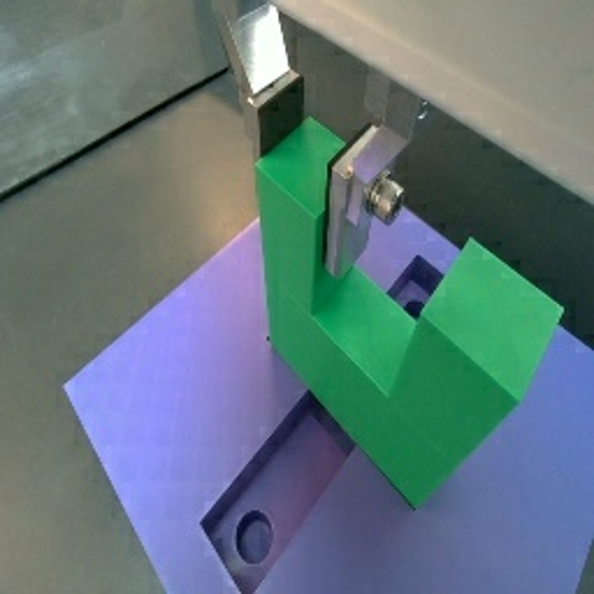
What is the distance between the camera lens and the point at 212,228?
33.5cm

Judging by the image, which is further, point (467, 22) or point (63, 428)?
point (63, 428)

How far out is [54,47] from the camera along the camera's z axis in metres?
0.376

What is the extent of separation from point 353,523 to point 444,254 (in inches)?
5.88

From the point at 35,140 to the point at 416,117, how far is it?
0.403 meters

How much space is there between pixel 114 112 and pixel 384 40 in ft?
1.344

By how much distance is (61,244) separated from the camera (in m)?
0.327

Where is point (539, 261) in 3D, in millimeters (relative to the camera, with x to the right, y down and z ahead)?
(195, -21, 281)

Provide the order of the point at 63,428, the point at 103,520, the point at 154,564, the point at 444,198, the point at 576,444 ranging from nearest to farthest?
the point at 154,564
the point at 576,444
the point at 103,520
the point at 63,428
the point at 444,198

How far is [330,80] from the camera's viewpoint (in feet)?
1.444

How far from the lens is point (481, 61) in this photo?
0.062 m

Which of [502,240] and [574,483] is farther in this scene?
[502,240]

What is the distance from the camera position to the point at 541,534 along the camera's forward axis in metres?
0.165

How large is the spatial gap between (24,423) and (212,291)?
0.493 ft

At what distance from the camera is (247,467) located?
0.599 ft

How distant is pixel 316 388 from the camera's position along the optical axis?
0.629ft

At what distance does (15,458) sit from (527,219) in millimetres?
393

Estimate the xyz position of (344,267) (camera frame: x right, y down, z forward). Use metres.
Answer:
(0.021, -0.008, 0.139)

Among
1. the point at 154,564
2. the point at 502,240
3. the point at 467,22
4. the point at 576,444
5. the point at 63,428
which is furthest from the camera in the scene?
the point at 502,240

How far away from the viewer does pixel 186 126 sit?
0.413m

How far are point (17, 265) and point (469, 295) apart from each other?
1.179 feet

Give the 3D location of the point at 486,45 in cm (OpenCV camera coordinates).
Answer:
(3.3, -3.2, 6.0)

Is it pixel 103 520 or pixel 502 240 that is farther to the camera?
pixel 502 240
